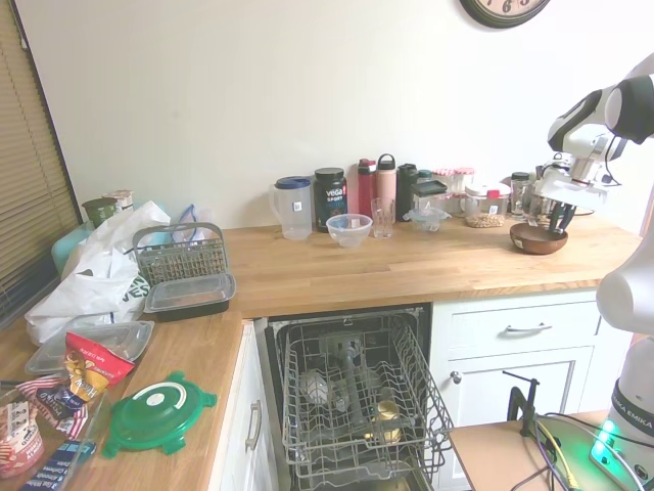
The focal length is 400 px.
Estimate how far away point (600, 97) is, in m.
0.87
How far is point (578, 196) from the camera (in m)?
1.15
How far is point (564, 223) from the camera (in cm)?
118.6
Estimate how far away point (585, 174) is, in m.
1.11
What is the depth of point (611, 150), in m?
1.01
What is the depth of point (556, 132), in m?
1.03
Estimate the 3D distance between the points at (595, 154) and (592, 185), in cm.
14.0
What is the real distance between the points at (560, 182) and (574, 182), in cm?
3.8
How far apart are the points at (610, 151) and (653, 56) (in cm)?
33.6
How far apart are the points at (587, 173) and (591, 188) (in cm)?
6.4
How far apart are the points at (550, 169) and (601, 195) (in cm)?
16.3
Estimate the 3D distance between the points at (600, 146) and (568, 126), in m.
0.12
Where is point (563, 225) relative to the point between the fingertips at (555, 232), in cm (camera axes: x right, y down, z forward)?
1.4, -2.0, -1.9
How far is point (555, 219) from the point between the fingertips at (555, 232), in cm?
4.3
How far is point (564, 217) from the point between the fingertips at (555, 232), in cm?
5.2
